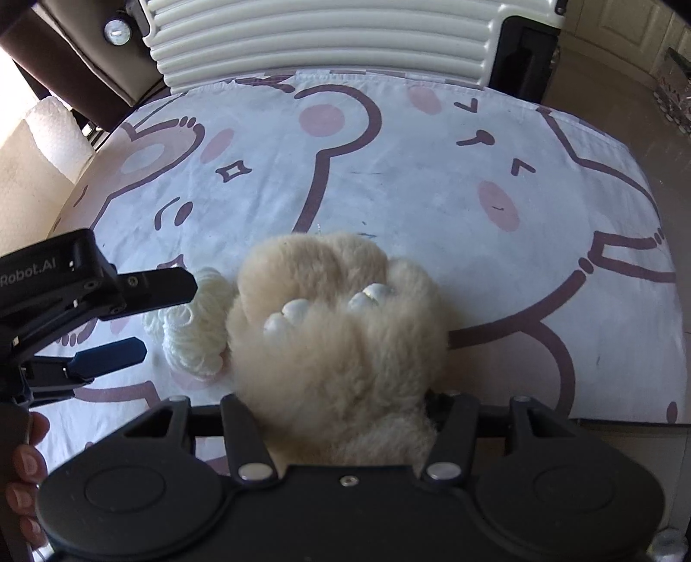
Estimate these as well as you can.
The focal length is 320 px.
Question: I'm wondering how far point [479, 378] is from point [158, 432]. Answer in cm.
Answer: 16.3 cm

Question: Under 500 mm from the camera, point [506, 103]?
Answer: Yes

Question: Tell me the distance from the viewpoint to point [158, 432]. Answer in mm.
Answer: 75 mm

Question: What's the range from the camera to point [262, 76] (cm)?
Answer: 29.3 cm

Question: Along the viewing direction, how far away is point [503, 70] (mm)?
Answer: 246 mm

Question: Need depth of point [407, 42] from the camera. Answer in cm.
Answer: 24.4 cm

